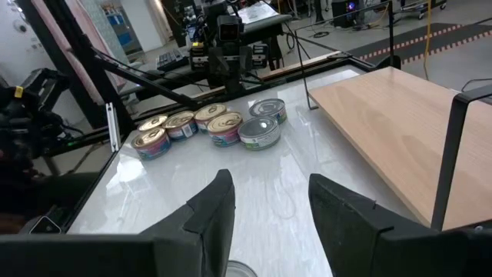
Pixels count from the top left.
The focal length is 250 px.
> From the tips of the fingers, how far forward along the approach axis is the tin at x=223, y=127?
16.4 in
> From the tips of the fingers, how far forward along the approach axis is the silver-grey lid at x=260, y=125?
15.7 in
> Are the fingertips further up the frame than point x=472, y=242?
Yes
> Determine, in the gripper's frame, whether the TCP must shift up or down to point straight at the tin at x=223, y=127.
Down
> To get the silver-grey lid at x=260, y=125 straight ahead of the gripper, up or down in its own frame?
Down
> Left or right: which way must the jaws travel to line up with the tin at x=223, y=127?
Left
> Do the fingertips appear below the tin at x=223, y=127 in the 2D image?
Yes
